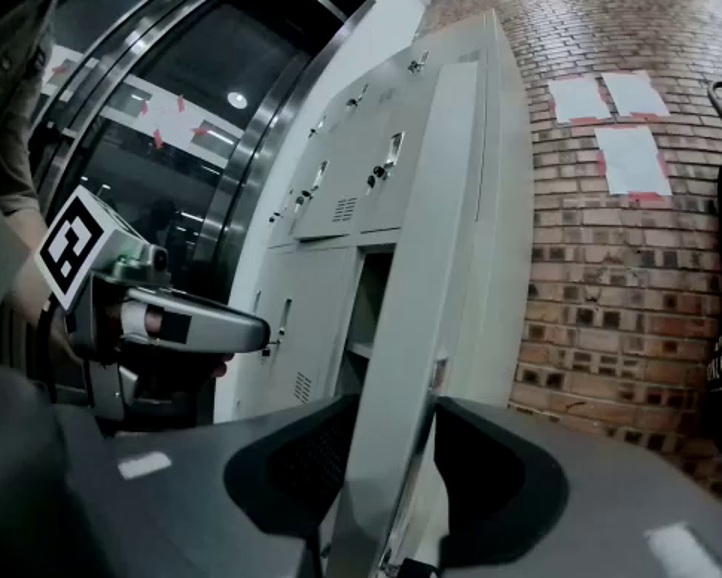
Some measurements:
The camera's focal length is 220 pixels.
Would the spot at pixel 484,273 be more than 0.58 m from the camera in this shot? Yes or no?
no
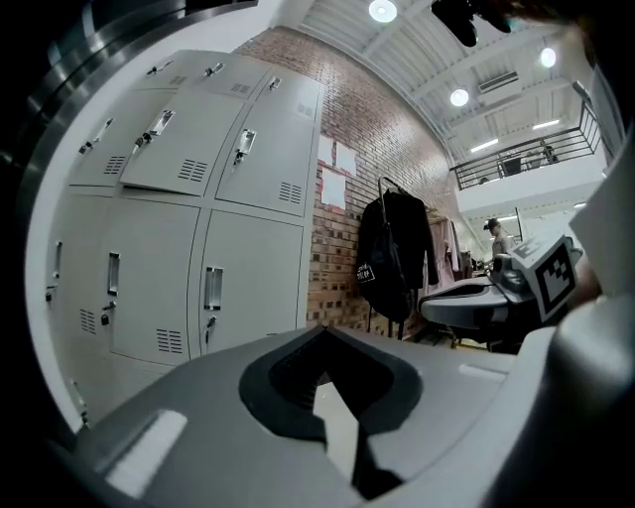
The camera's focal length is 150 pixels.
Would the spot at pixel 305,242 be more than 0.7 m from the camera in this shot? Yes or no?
no
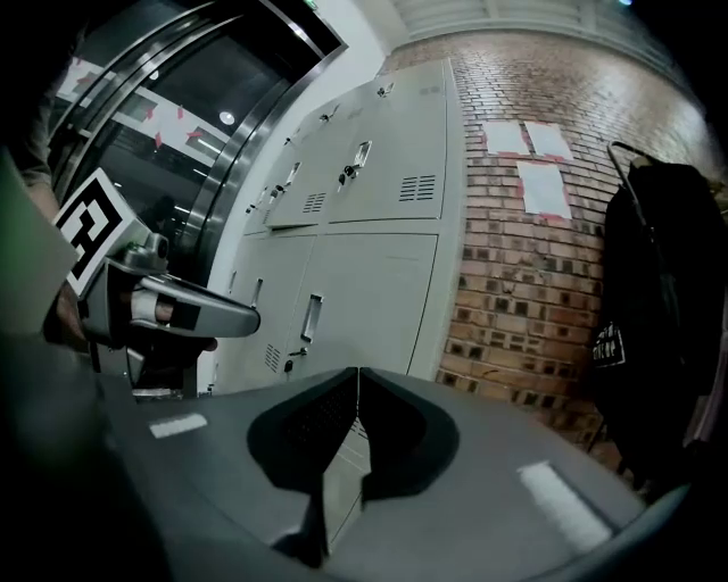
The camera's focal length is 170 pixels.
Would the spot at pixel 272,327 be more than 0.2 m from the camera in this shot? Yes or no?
yes
